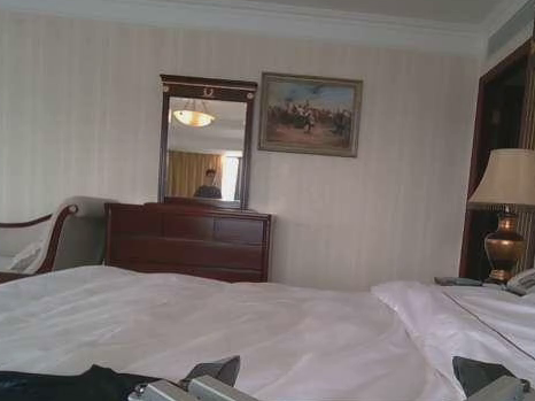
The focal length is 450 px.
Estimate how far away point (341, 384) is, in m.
0.730
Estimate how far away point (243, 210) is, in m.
3.555
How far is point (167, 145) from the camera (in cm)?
355.2
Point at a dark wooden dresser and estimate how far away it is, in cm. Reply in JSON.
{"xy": [218, 244], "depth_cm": 320.8}
